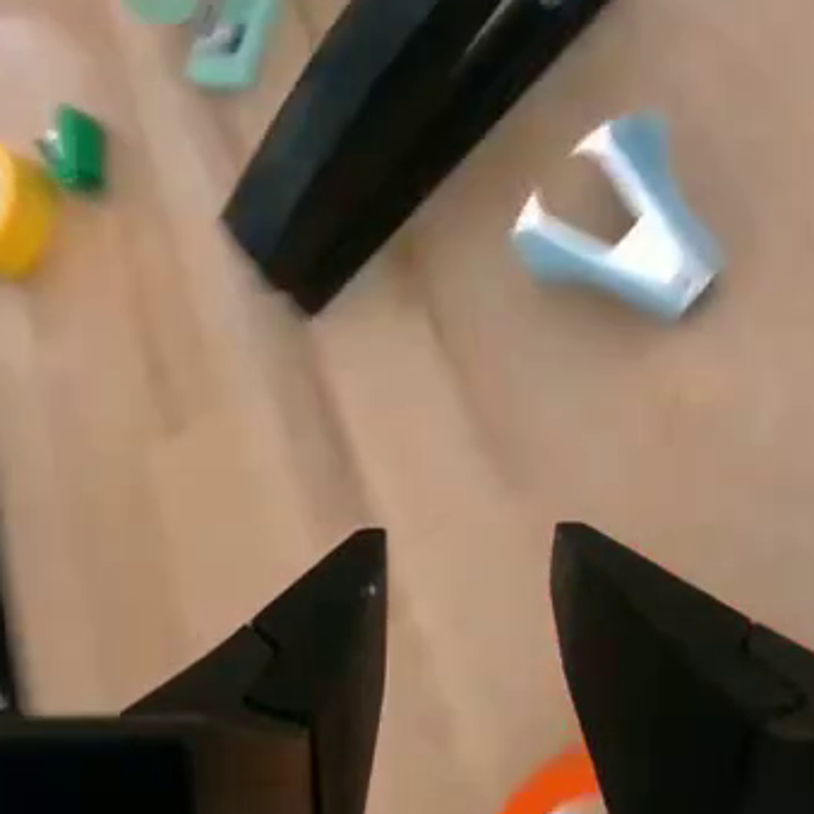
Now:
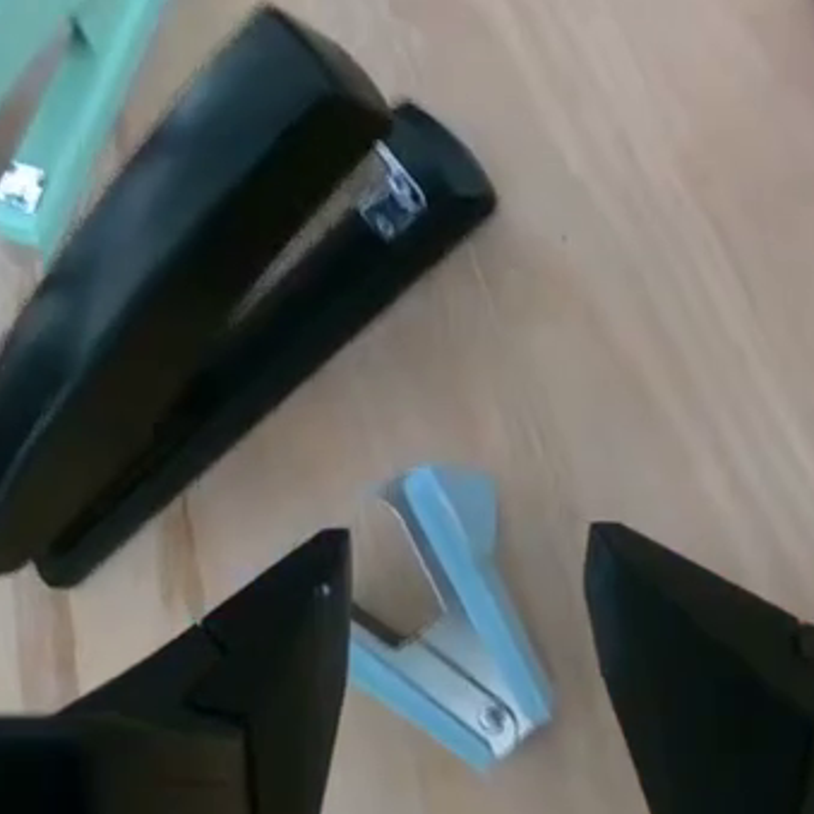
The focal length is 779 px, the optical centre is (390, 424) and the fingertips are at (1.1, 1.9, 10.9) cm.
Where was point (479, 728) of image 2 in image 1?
[670, 291]
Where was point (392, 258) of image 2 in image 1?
[558, 18]
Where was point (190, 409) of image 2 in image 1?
[406, 167]
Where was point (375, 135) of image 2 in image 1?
out of view
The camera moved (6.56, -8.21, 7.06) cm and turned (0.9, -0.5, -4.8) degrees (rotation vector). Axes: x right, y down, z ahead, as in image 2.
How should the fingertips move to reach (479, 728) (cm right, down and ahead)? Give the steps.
Same point in image 1: (670, 291)
Lens distortion: small
Corrected for the turn = (670, 291) rotated by (-0.9, 0.5, 4.8) degrees = (687, 327)
Shift in y = 327 − 728 = -401 px
Pixels from centre = 327 − 424 = -97 px
Depth = (focal length × move down − pixels from centre × move ahead) / shift = (779 × (-8.21) − (-97) × 7.06) / (-401) = (-6395.59 − (-684.82)) / (-401) = -5710.77 / (-401) = 14.2 cm
Right of the camera = (x − centre x) × depth / focal length = (479 − 390) × 14.2 / 779 = 1.6 cm
Down from the camera = (y − centre y) × depth / focal length = (728 − 424) × 14.2 / 779 = 5.5 cm
Offset = (right, down, depth) − fingertips = (1.6, 5.5, 14.2) − (1.1, 1.9, 10.9) = (0.5, 3.6, 3.3) cm
Between the fingers? no
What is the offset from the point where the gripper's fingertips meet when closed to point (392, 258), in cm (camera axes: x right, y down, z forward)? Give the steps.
Same point in image 1: (558, 18)
Lens distortion: small
Corrected for the turn = (558, 18) rotated by (-0.9, 0.5, 4.8) degrees = (596, 48)
Shift in y = 48 − 258 = -210 px
Pixels from centre = 48 − 424 = -376 px
Depth = (focal length × move down − pixels from centre × move ahead) / shift = (779 × (-8.21) − (-376) × 7.06) / (-210) = (-6395.59 − (-2654.56)) / (-210) = -3741.03 / (-210) = 17.8 cm
Right of the camera = (x − centre x) × depth / focal length = (392 − 390) × 17.8 / 779 = 0.0 cm
Down from the camera = (y − centre y) × depth / focal length = (258 − 424) × 17.8 / 779 = -3.8 cm
Offset = (right, down, depth) − fingertips = (0.0, -3.8, 17.8) − (1.1, 1.9, 10.9) = (-1.1, -5.7, 6.9) cm
Between the fingers? no
